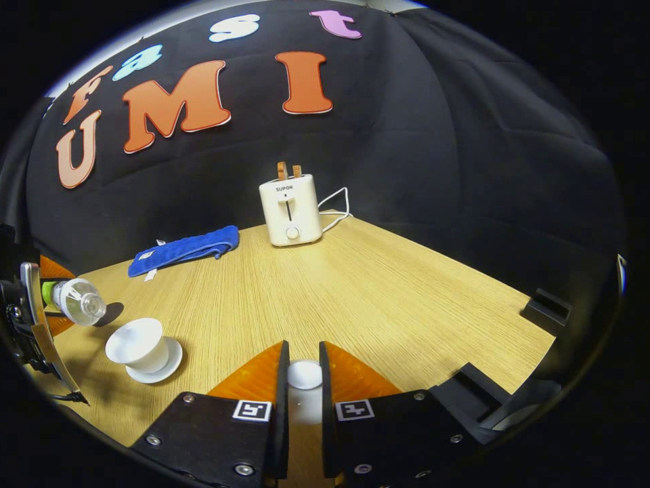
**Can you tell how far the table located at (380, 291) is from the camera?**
28.0 cm

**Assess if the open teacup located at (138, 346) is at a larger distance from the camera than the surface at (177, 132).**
nope

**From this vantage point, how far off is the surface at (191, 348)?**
19.1 cm

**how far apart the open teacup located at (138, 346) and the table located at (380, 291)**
30.9 cm

